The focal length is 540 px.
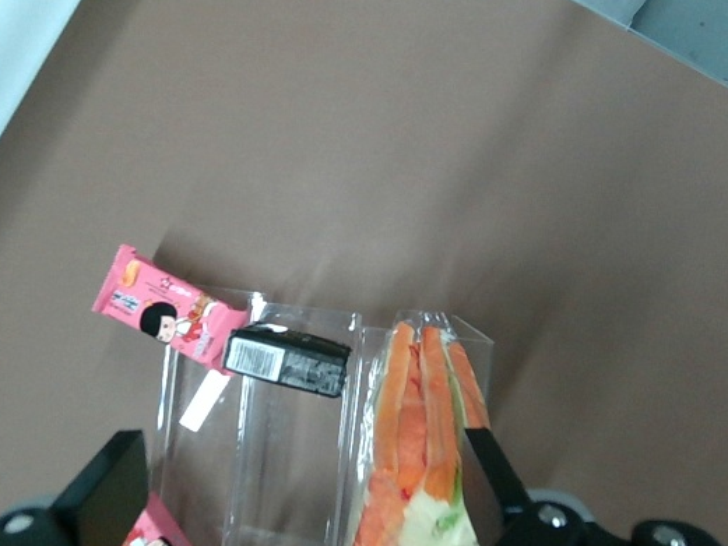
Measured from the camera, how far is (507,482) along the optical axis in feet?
0.370

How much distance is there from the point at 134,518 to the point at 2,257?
1.469 ft

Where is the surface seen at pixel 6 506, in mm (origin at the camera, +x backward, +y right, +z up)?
(-483, -326, -213)

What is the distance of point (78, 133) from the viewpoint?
47.2 cm

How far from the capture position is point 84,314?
0.475 metres

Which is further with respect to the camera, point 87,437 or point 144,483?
point 87,437

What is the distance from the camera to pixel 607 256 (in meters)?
0.454

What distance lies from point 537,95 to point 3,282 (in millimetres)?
504

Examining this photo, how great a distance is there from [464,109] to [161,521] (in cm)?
41.5

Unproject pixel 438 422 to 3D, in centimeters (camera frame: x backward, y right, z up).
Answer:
(-23.5, 3.2, -6.4)

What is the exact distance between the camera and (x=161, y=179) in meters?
0.469

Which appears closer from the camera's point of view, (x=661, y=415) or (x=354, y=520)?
(x=354, y=520)

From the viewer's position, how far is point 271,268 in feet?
1.532

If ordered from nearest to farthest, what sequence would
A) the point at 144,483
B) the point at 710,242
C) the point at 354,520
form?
the point at 144,483
the point at 354,520
the point at 710,242

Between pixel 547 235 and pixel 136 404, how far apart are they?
38.6 cm

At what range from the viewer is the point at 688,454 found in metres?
0.454

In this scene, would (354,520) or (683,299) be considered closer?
(354,520)

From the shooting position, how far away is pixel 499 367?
46.0cm

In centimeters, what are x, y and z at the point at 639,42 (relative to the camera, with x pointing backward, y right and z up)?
(-44.8, 23.0, 19.3)

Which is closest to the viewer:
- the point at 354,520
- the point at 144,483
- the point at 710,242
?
the point at 144,483

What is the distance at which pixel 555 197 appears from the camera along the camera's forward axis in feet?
1.491

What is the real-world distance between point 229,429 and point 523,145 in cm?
35.1

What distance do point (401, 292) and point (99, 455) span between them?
1.159ft
